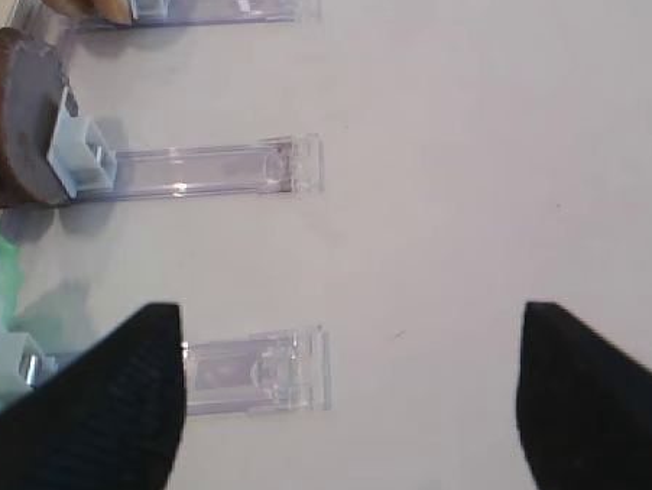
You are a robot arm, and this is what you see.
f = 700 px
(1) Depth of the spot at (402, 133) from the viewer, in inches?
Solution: Roughly 16.5 inches
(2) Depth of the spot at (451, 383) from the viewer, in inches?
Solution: Roughly 13.1 inches
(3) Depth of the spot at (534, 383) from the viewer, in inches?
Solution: Roughly 4.4 inches
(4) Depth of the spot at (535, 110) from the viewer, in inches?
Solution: Roughly 16.7 inches
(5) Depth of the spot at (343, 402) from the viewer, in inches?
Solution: Roughly 13.0 inches
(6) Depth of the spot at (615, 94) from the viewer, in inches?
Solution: Roughly 16.9 inches
